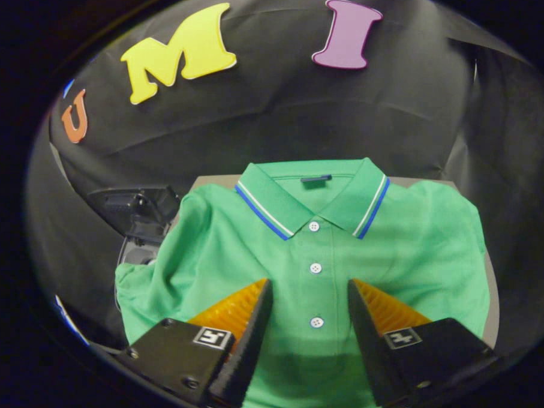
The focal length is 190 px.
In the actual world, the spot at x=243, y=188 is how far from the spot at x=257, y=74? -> Just about 406 mm.
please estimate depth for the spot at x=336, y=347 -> About 89 mm from the camera.
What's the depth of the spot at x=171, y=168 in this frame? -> The spot at x=171, y=168 sits about 677 mm away.
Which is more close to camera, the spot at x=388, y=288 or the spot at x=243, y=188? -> Closer: the spot at x=388, y=288
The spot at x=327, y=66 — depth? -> Its depth is about 349 mm.
